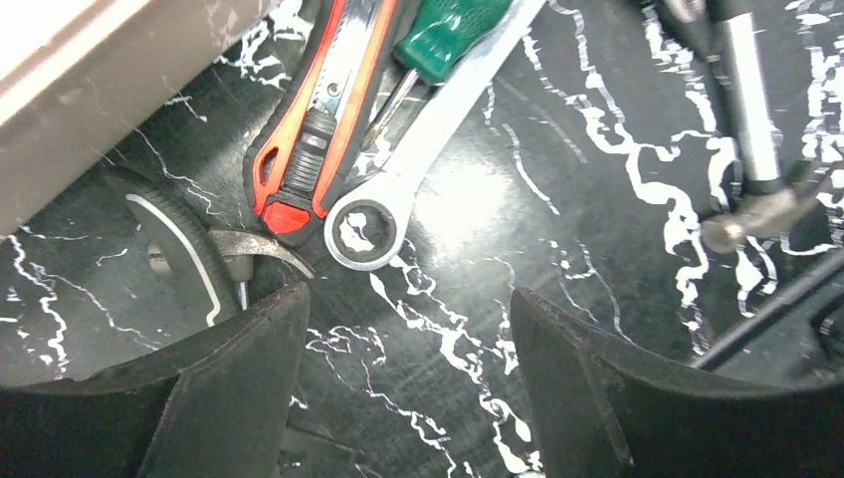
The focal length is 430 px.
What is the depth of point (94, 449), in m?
0.054
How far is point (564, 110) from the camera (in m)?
0.212
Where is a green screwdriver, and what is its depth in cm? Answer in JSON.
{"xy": [452, 22], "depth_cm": 16.7}
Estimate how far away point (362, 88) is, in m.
0.174
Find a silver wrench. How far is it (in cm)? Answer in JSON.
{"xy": [385, 194], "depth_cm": 19.2}
